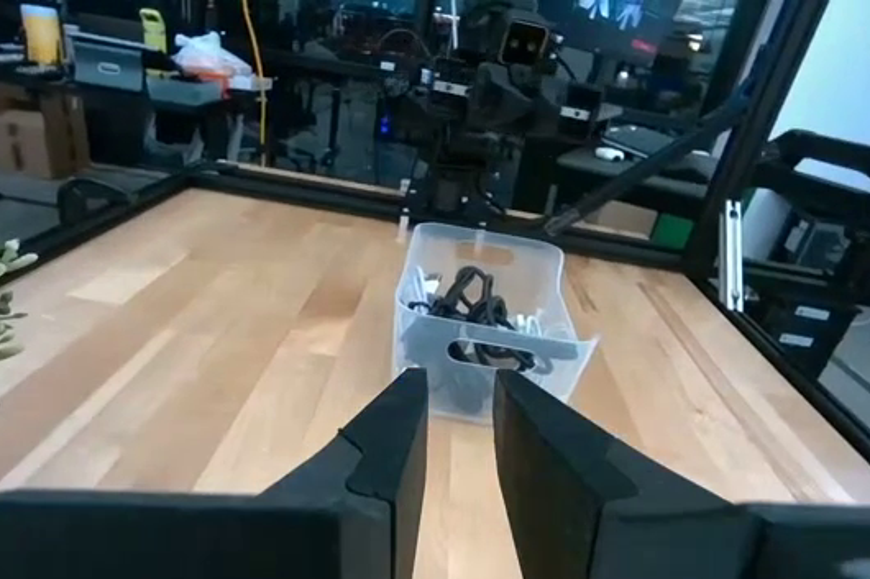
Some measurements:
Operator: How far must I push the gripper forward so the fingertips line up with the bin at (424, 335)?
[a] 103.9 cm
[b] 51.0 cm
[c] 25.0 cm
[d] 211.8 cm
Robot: [c]
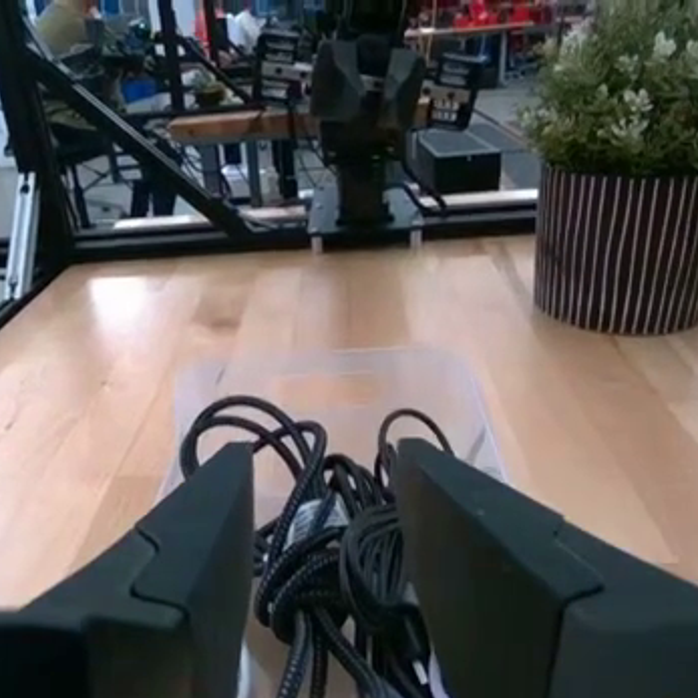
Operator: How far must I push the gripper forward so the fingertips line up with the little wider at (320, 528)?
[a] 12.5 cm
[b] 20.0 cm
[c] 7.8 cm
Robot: [a]
